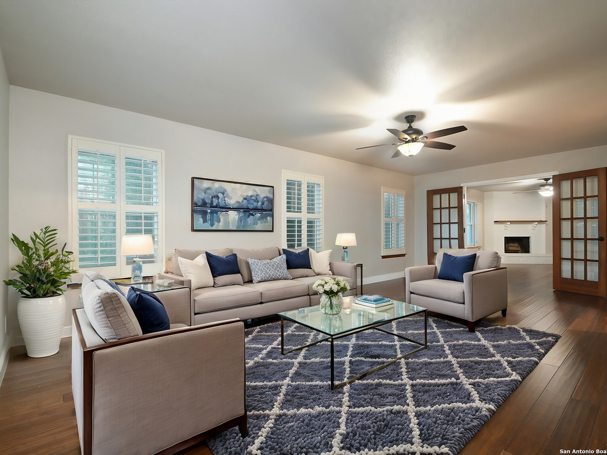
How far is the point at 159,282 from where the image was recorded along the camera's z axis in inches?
129

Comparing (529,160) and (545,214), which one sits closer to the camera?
(529,160)

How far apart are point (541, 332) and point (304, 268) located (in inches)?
111

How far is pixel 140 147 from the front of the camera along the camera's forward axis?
13.0ft

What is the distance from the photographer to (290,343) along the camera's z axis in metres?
3.18

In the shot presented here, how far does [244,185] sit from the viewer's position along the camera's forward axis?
4.86 m

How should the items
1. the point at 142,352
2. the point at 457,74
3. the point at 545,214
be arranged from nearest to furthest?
the point at 142,352
the point at 457,74
the point at 545,214

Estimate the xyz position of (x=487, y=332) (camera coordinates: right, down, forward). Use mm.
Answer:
(1928, 1100, 3463)

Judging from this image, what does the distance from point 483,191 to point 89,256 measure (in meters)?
11.0

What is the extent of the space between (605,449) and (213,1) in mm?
3308

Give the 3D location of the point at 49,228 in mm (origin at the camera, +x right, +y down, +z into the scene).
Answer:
(-2546, 11, 3392)

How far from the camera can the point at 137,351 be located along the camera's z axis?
1483mm

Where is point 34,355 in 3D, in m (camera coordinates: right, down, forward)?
(-2.33, 1.11, 2.94)

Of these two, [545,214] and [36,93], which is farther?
[545,214]

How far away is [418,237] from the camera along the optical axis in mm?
7862

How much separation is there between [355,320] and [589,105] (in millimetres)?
3552

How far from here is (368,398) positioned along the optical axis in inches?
85.3

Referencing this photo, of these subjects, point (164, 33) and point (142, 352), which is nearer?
point (142, 352)

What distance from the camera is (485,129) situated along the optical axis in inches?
175

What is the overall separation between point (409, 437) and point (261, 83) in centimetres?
301

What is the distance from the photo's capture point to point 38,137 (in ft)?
11.1

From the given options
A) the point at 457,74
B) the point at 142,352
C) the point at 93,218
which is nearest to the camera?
the point at 142,352

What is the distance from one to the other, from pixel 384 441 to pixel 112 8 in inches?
120
